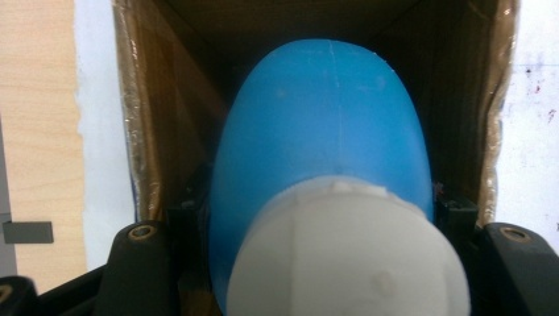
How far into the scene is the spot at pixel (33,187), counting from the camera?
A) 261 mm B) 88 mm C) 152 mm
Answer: A)
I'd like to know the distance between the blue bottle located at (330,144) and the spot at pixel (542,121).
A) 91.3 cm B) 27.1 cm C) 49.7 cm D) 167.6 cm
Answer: B)
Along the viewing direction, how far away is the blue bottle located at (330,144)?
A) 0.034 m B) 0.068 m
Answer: B)
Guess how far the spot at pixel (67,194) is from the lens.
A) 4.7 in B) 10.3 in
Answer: B)
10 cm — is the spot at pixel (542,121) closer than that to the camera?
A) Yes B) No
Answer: B)
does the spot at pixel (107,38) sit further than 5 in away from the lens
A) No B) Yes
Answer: B)
